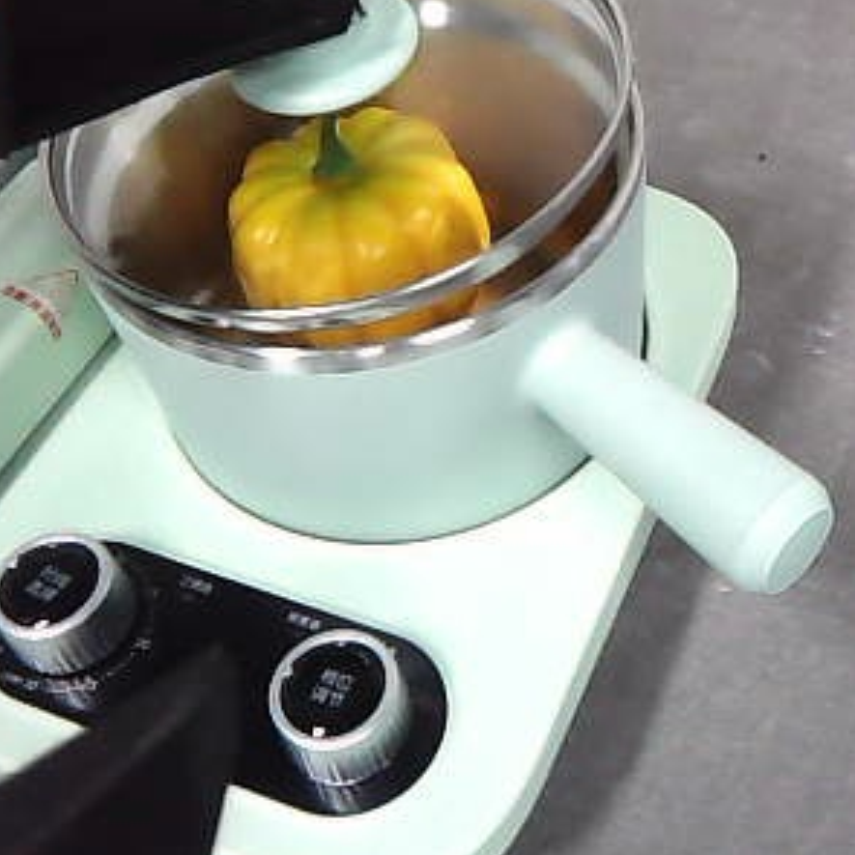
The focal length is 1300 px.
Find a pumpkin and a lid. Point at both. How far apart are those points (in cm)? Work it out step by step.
Pumpkin: pixel (355, 210), depth ≈ 38.4 cm
Lid: pixel (531, 15), depth ≈ 38.0 cm
Offset across the image ≈ 7.7 cm
Depth offset = 38.4 - 38.0 = 0.4 cm
Distance = √(offset across the image² + depth offset²) = √(7.7² + 0.4²) = 7.7 cm
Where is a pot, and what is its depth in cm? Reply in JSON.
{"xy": [401, 439], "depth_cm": 33.5}
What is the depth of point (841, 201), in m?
0.533
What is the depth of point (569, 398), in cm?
33.0
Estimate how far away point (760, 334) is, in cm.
48.9
